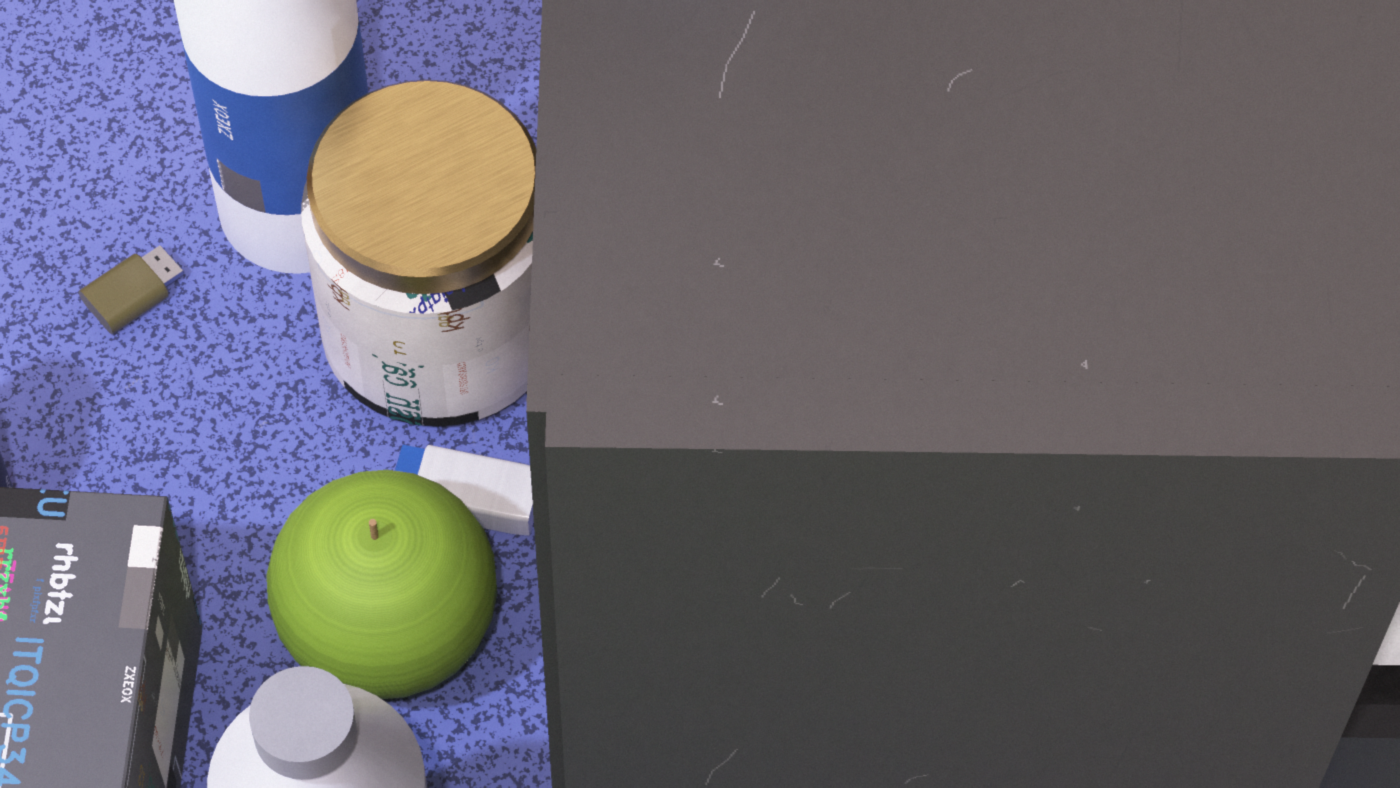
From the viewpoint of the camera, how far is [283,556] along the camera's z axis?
1.135 m

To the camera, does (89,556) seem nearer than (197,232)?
Yes

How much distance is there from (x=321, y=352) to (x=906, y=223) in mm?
647

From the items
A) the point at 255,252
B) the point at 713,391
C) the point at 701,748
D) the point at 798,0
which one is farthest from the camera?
the point at 255,252

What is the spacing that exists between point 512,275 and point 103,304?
0.172 m

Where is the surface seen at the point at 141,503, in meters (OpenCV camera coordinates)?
(-0.178, 0.035, 1.097)

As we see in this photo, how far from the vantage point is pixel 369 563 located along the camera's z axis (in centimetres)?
112.0

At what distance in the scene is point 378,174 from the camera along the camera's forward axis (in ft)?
3.778

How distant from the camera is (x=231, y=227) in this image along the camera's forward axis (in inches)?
49.04

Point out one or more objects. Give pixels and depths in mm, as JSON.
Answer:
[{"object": "jar", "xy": [424, 250], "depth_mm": 1137}]

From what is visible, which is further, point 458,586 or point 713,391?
point 458,586

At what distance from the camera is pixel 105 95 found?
4.237ft

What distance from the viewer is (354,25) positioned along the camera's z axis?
1.161 meters

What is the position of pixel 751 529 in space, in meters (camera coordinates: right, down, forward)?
(0.009, 0.024, 0.619)

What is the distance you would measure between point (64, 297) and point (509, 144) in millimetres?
195

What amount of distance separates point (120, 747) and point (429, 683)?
12.4 cm

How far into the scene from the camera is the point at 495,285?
1.152 metres

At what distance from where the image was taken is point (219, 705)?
117.1cm
